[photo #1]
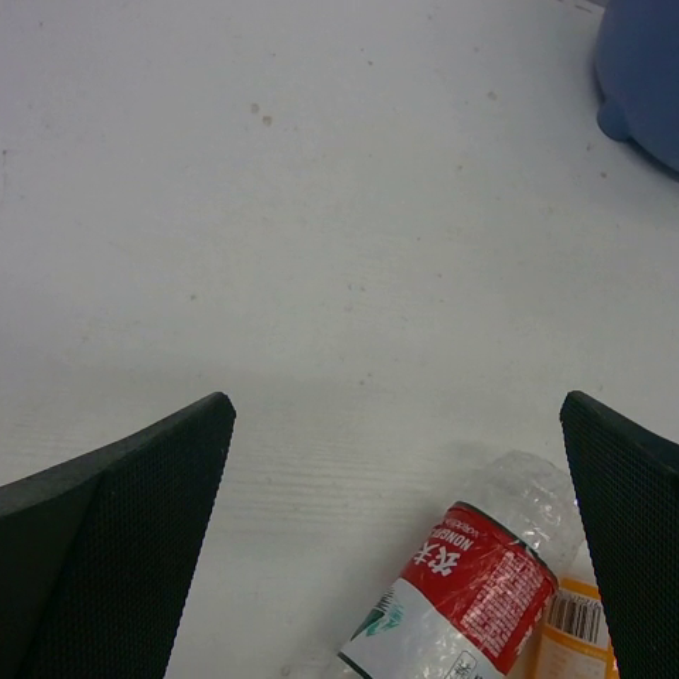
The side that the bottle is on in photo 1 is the right.
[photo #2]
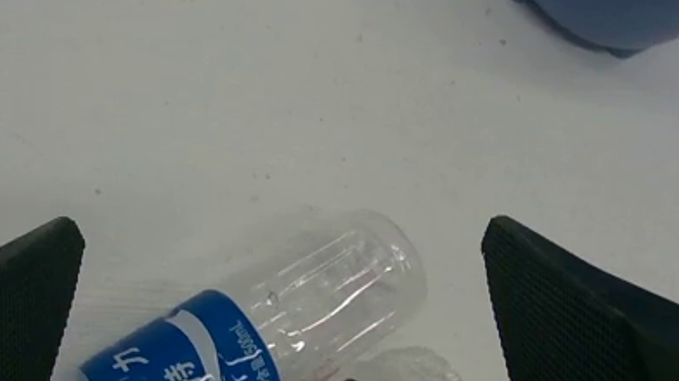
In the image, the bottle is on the left.
